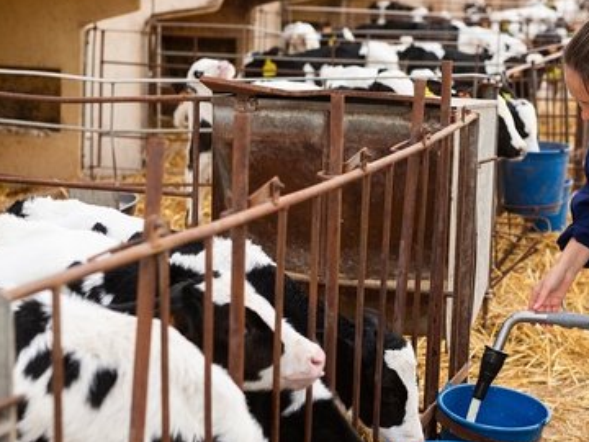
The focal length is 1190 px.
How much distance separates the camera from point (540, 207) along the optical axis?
8.38m

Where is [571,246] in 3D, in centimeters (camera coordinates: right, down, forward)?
(90, 8, 382)

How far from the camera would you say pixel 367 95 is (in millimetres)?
4742

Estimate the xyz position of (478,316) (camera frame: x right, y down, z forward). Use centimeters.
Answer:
(108, 56, 692)

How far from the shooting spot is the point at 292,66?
38.2 feet

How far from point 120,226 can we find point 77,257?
66 centimetres

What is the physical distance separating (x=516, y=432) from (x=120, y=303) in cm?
132

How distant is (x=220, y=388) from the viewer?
2.85 meters

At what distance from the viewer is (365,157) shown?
339 cm

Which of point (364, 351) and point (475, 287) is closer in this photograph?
point (364, 351)

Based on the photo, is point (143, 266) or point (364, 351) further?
point (364, 351)

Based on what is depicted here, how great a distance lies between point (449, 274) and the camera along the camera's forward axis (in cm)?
492

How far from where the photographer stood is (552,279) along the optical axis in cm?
377

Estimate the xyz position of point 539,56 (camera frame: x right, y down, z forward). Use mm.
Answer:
(2294, -1544, 11043)

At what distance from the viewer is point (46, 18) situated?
1070 centimetres

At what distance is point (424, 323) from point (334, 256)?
1.74 metres

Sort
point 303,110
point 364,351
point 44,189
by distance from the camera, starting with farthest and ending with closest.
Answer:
point 44,189
point 303,110
point 364,351

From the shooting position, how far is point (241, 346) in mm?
2843

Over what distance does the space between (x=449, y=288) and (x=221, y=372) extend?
2139mm

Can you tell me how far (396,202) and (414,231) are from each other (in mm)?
230

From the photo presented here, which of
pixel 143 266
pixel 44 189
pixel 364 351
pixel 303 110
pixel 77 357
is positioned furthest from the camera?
pixel 44 189

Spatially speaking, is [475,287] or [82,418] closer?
[82,418]

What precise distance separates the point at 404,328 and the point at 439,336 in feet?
2.17
